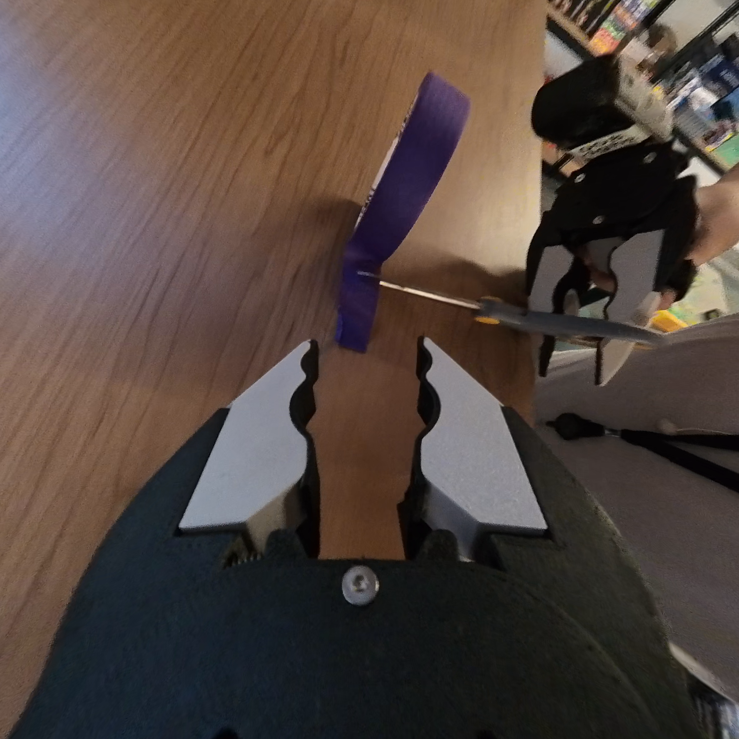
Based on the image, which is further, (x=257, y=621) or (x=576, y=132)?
(x=576, y=132)

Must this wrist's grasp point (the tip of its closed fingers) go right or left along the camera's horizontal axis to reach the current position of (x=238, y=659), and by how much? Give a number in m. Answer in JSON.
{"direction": "left", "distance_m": 0.018}

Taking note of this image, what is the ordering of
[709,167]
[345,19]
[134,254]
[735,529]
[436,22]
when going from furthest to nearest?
1. [709,167]
2. [436,22]
3. [345,19]
4. [735,529]
5. [134,254]

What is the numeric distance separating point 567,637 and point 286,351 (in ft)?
0.55

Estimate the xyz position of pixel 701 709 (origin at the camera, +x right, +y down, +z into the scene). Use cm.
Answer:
(89.0, 91.0, 83.0)

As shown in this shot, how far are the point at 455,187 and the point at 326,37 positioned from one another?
0.16 m

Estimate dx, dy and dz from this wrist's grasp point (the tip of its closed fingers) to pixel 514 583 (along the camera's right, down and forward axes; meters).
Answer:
(0.024, 0.049, -0.103)

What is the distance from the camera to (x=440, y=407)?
0.09 m

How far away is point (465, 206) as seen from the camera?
0.28 m

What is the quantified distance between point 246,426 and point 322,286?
138mm

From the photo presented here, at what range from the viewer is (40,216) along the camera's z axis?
15.5cm

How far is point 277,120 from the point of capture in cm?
22.3

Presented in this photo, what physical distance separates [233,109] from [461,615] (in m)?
0.29

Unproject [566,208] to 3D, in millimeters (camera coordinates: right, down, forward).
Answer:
(150, -123, 236)

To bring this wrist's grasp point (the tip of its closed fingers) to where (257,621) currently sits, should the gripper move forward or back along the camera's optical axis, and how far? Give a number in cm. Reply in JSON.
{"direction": "back", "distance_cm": 10.7}

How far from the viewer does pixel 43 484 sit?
0.13 m

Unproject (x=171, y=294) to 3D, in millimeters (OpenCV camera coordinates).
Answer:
(-108, -41, 169)

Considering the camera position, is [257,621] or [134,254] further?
[134,254]

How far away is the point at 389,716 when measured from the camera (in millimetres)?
38

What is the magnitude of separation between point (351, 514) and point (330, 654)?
141 millimetres

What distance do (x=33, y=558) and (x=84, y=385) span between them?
2.84 inches

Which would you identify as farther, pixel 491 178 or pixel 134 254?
pixel 491 178

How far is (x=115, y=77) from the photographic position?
0.19m

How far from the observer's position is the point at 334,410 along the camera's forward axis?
18.8 centimetres

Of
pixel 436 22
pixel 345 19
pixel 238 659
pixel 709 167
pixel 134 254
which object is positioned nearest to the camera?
pixel 238 659

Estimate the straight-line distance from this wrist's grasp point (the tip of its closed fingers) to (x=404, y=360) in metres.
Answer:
0.07

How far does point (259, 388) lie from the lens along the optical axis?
10.1 centimetres
